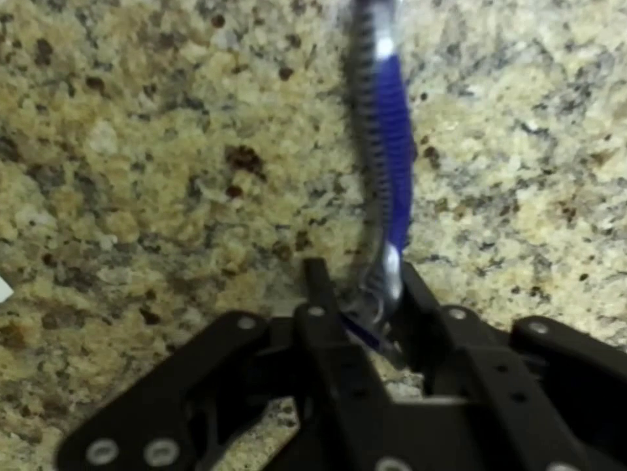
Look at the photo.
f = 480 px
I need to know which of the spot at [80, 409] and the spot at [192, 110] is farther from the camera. The spot at [80, 409].
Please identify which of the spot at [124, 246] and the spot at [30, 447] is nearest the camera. The spot at [124, 246].
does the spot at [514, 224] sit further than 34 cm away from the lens Nope.
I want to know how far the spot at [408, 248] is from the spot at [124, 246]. About 9.5 cm.
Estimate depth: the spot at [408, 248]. About 16.7 cm.
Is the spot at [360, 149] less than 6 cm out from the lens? Nope.
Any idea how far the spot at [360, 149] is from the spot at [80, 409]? About 14.3 cm.
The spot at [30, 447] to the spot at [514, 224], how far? About 20.1 cm.
